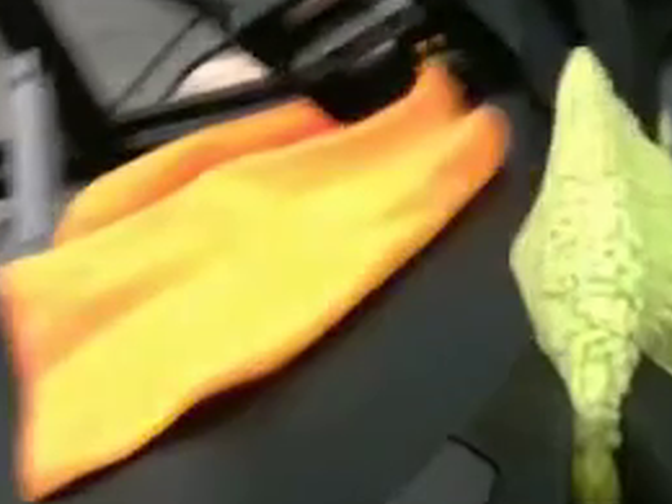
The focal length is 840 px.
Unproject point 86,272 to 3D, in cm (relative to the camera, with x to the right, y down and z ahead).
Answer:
(-13.7, 1.1, 50.5)

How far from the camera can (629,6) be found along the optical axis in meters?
0.192

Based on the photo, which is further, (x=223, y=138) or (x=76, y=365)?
(x=223, y=138)

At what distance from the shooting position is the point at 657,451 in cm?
6.8

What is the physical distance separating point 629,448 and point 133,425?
1.178ft

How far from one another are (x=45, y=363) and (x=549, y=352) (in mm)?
415

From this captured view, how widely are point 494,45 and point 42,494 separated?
302 millimetres

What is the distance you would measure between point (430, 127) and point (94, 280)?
21.2 centimetres

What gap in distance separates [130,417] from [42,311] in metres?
0.105

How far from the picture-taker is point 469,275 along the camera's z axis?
0.416m

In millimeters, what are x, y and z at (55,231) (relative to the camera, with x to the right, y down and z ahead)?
(-187, -15, 616)

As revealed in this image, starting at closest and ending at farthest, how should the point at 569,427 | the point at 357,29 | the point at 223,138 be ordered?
the point at 569,427
the point at 357,29
the point at 223,138

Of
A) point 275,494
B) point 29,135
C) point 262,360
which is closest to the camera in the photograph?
point 275,494

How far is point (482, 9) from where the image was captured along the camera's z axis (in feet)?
0.677

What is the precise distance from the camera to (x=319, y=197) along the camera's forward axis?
1.651ft

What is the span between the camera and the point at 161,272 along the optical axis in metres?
0.499

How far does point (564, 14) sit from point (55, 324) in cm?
36.0

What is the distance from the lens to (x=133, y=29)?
3.880 m

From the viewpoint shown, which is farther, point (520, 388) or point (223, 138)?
point (223, 138)

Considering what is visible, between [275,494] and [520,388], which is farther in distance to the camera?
[275,494]

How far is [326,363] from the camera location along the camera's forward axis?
40.4 cm

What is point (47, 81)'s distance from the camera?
2.081ft

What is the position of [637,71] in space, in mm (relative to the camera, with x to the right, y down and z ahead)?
(72, -43, 189)
